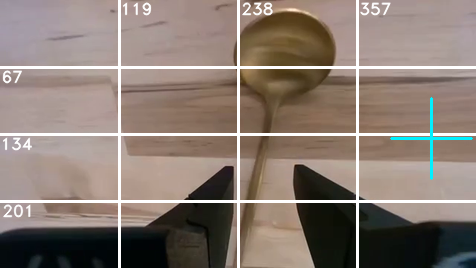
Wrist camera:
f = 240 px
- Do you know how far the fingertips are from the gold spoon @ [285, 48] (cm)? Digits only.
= 5.5
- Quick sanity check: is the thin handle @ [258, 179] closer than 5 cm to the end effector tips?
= yes
